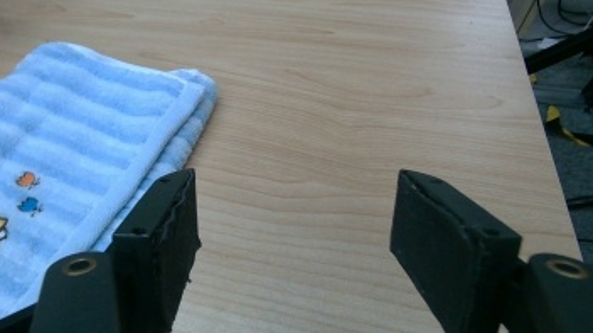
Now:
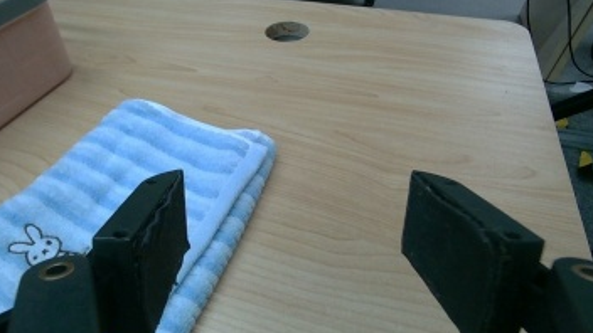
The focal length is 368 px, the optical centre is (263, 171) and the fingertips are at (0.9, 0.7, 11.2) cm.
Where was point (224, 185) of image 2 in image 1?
[153, 128]
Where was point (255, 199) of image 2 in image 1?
[190, 143]
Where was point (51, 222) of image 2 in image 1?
out of view
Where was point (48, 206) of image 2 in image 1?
out of view
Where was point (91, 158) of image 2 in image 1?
out of view
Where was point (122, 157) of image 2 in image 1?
[36, 105]
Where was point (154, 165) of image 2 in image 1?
[74, 113]
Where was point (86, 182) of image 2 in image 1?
out of view
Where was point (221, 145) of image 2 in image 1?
[152, 86]
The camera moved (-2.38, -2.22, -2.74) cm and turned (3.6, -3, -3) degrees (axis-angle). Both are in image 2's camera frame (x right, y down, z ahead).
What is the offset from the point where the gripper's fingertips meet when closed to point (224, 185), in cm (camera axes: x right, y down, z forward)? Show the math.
Same point in image 1: (153, 128)
Lens distortion: small
With the camera's turn undone = (153, 128) rotated by (-3.6, 3, 3) degrees = (176, 147)
Disparity in x = 176 - 224 = -48 px
Pixels from centre = 176 - 263 = -87 px
Depth = (focal length * move right - pixels from centre * move ahead) / disparity = (368 * (-2.38) - (-87) * (-2.74)) / (-48) = (-875.84 - 238.38) / (-48) = -1114.22 / (-48) = 23.2 cm
Right of the camera = (x - centre x) * depth / focal length = (224 - 263) * 23.2 / 368 = -2.5 cm
Down from the camera = (y - centre y) * depth / focal length = (185 - 171) * 23.2 / 368 = 0.9 cm
Offset = (right, down, depth) - fingertips = (-2.5, 0.9, 23.2) - (0.9, 0.7, 11.2) = (-3.4, 0.2, 12.0) cm
Between the fingers? no
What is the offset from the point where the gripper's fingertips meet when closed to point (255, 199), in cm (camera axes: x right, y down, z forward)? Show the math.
Same point in image 1: (190, 143)
Lens distortion: small
With the camera's turn undone = (190, 143) rotated by (-3.6, 3, 3) degrees = (211, 163)
Disparity in x = 211 - 255 = -44 px
Pixels from centre = 211 - 263 = -52 px
Depth = (focal length * move right - pixels from centre * move ahead) / disparity = (368 * (-2.38) - (-52) * (-2.74)) / (-44) = (-875.84 - 142.48) / (-44) = -1018.32 / (-44) = 23.1 cm
Right of the camera = (x - centre x) * depth / focal length = (255 - 263) * 23.1 / 368 = -0.5 cm
Down from the camera = (y - centre y) * depth / focal length = (199 - 171) * 23.1 / 368 = 1.8 cm
Offset = (right, down, depth) - fingertips = (-0.5, 1.8, 23.1) - (0.9, 0.7, 11.2) = (-1.4, 1.1, 11.9) cm
Between the fingers? no
